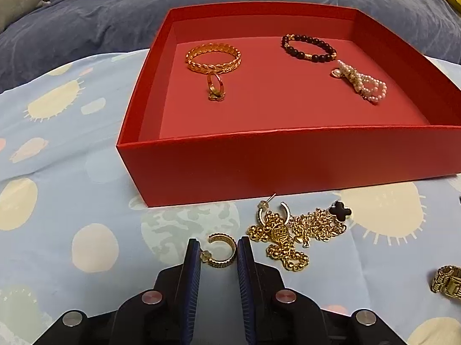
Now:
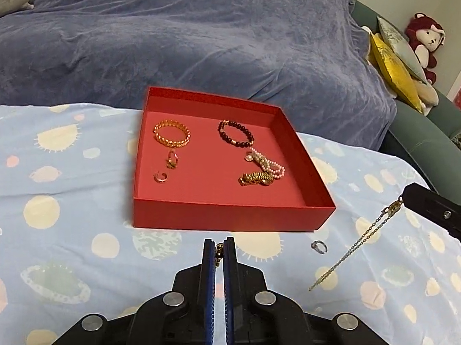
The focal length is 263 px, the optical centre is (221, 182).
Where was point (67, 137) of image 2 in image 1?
[65, 97]
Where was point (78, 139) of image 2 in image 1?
[78, 97]
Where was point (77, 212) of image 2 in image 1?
[59, 195]
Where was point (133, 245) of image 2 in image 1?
[142, 242]
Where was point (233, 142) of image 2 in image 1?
[308, 56]
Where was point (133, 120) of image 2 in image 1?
hidden
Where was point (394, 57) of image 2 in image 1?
out of view
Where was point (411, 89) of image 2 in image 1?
out of view
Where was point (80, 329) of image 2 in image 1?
on the gripper
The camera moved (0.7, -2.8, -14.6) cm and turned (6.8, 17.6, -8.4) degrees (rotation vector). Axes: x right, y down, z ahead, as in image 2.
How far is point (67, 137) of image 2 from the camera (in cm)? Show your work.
In image 1: (65, 97)
Lens distortion: too large to triangulate
Depth by eye ≈ 32.6 cm
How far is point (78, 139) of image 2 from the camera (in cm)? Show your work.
In image 1: (78, 97)
Lens distortion: too large to triangulate
Depth by eye ≈ 33.1 cm
